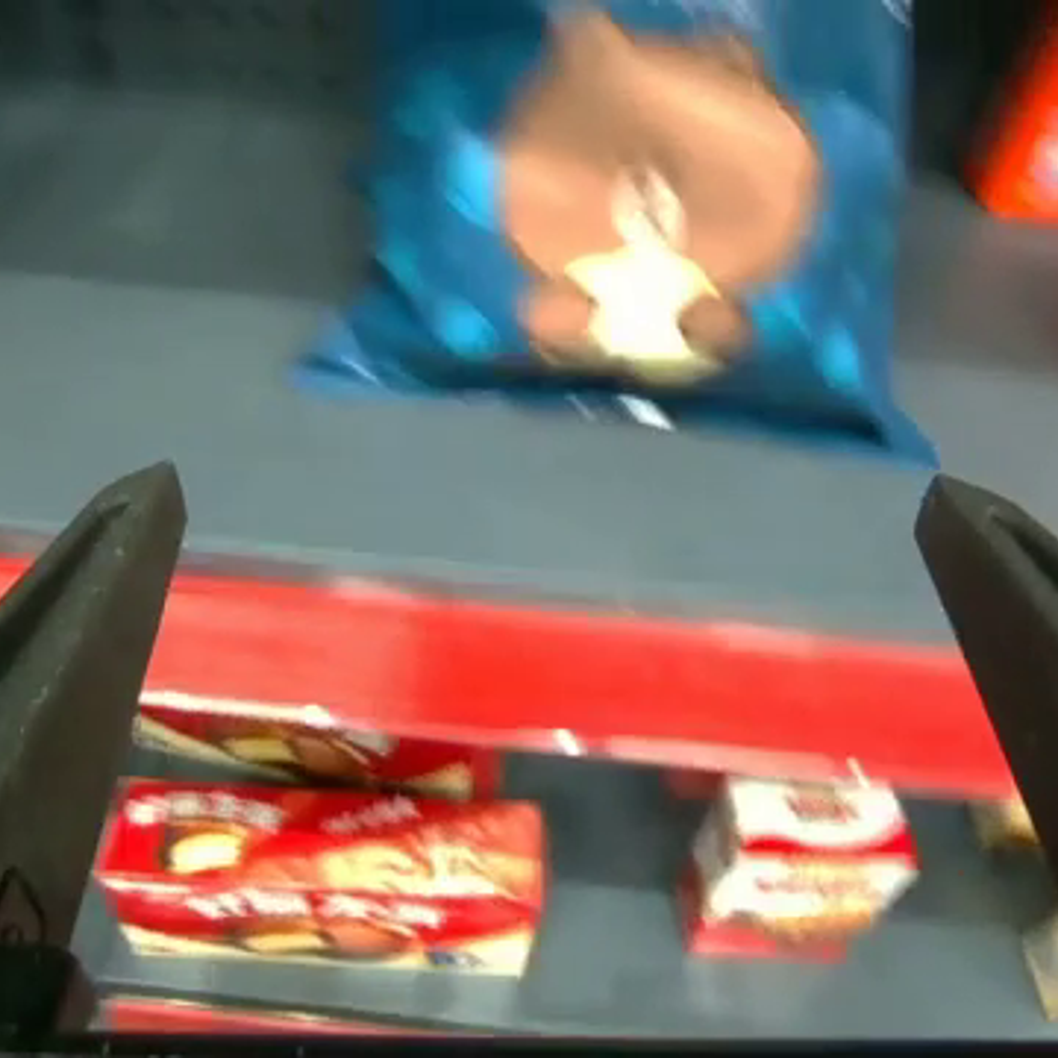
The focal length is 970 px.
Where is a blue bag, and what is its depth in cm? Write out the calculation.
Pixel: (633, 180)
Endpoints: (372, 163), (894, 229)
Size in the image = √((894 − 372)² + (229 − 163)²) = 526 px
True size ≈ 16.4 cm
Distance from the camera = focal length × true size / size in the image = 970 × 16.4 / 526 = 30.2 cm
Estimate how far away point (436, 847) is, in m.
0.552
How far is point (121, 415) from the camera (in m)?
0.305
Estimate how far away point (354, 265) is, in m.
0.374
